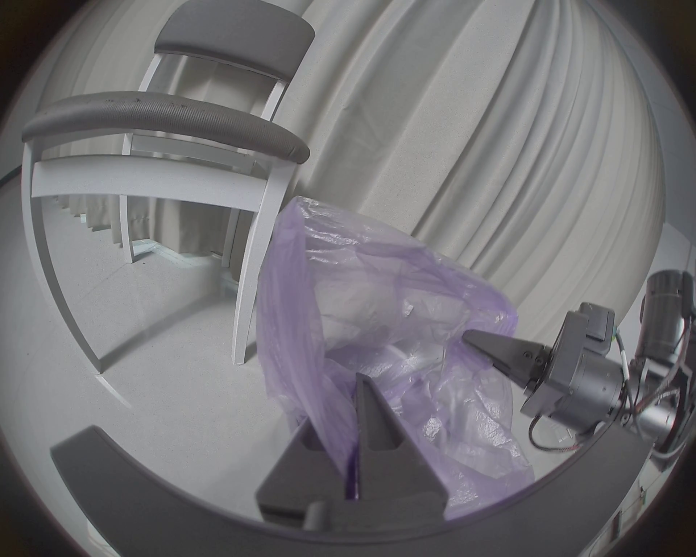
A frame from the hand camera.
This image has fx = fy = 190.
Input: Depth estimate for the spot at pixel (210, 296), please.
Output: 455 millimeters.
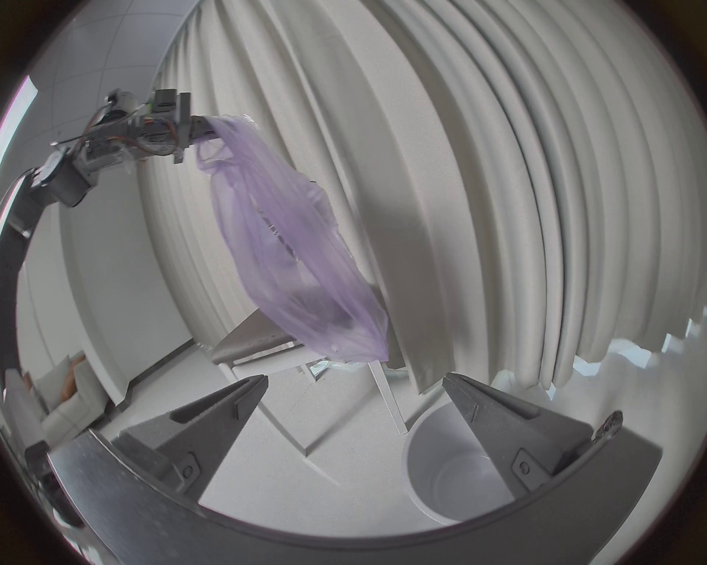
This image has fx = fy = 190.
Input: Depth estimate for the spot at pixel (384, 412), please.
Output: 564 millimeters.
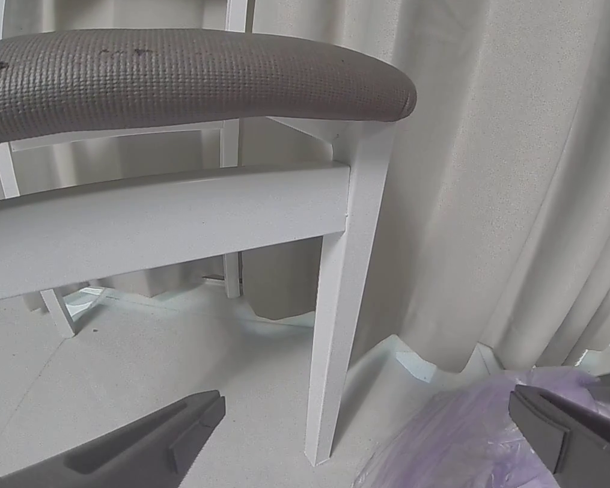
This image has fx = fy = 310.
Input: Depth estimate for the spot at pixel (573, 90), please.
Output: 235 millimeters.
